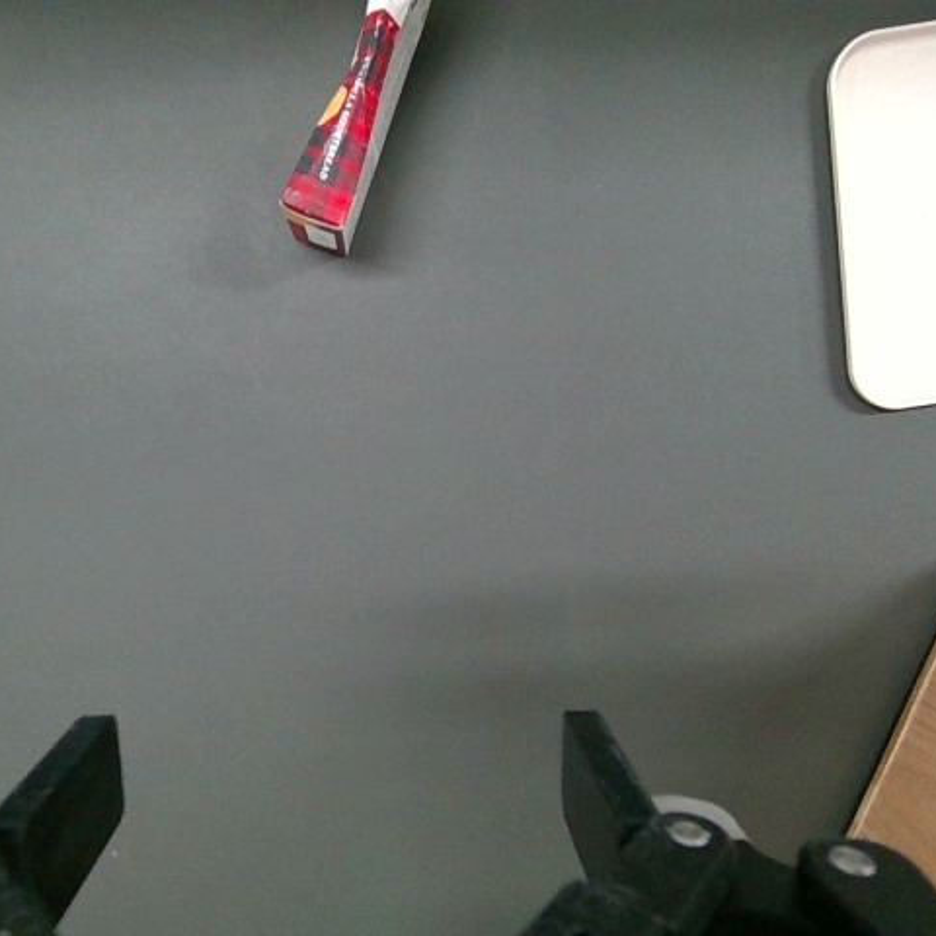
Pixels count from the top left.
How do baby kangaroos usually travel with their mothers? They ride in their mother's pouch.
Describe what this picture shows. A black gripper is over a plain grey surface with a red plaid shortbread box near the top, a white rounded tray-like object at the right and part of a wood-coloured object at the lower right.
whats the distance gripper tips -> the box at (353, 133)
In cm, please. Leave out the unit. 37.7
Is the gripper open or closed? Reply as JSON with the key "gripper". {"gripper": "open"}
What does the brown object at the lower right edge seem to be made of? Wood or wood-look material
